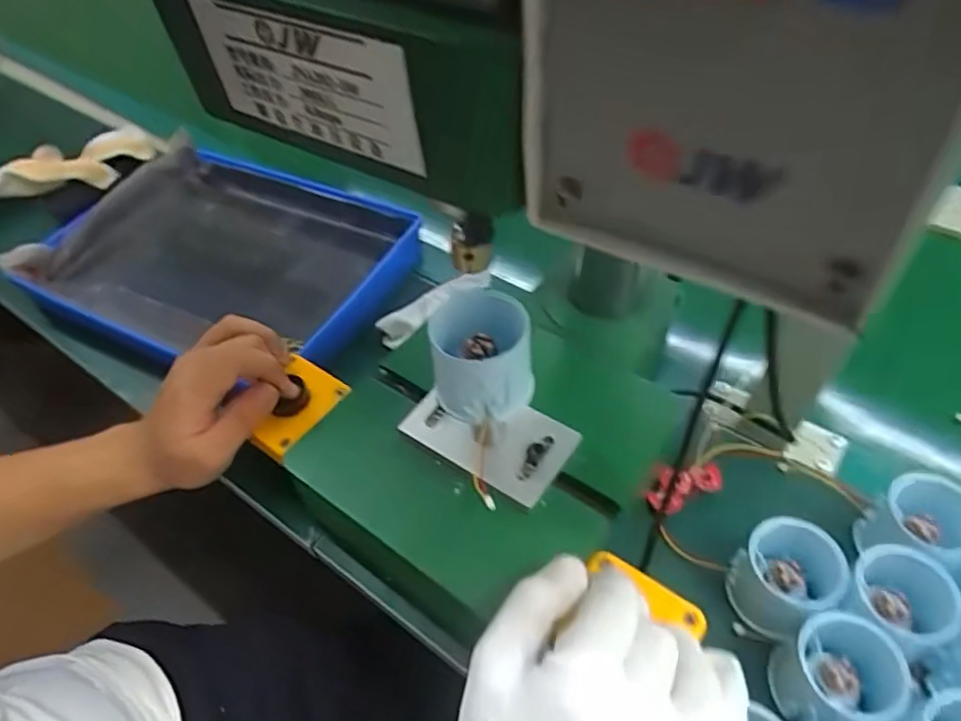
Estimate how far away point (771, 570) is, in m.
0.356
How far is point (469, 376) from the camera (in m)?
0.324
